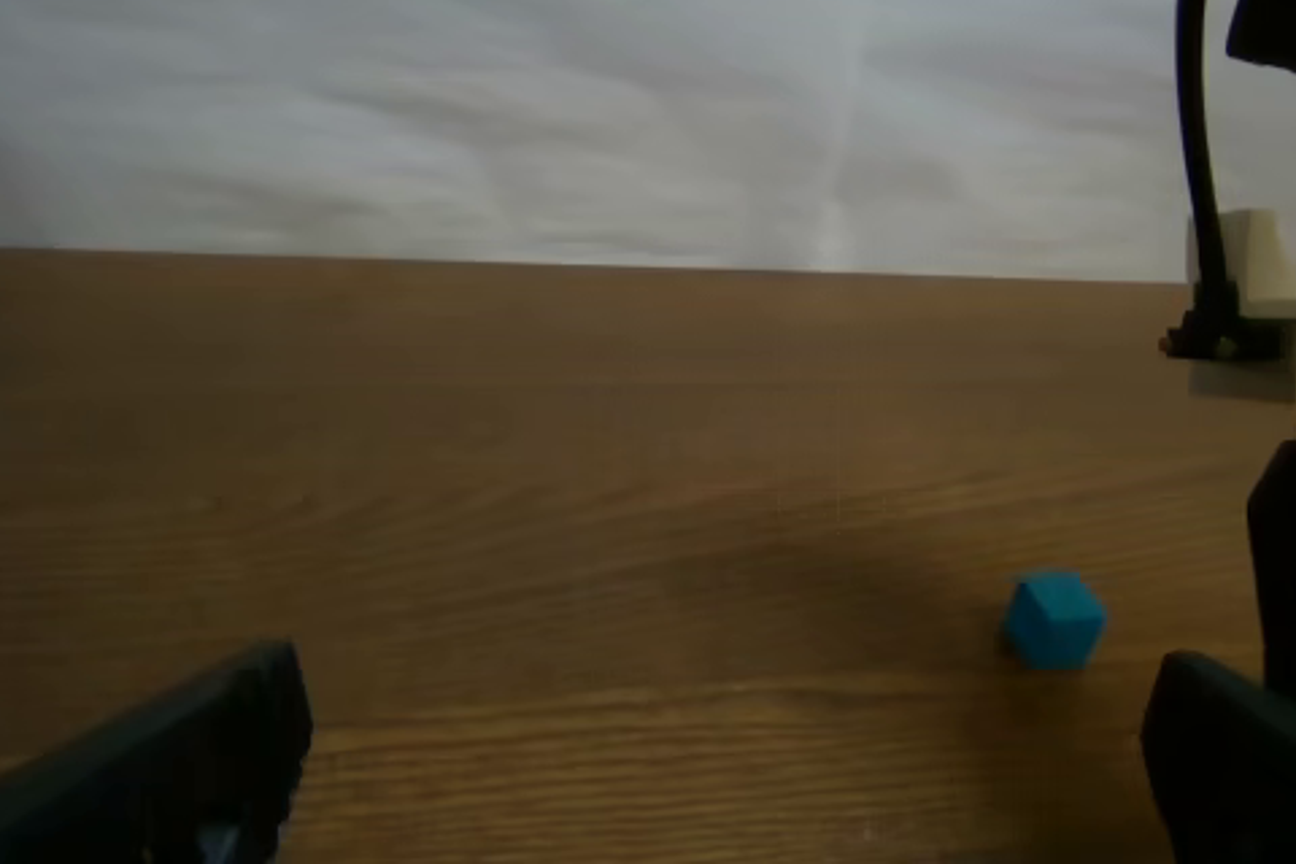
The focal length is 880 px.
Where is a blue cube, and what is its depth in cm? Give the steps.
Pixel: (1054, 619)
Endpoints: (1005, 621), (1102, 621)
Apparent size = 1102 - 1005 = 97 px
Real size: about 3.8 cm
Distance = focal length * real size / apparent size = 880 * 3.8 / 97 = 34.5 cm
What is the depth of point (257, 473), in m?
0.393
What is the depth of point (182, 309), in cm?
51.0
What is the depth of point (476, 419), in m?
0.452
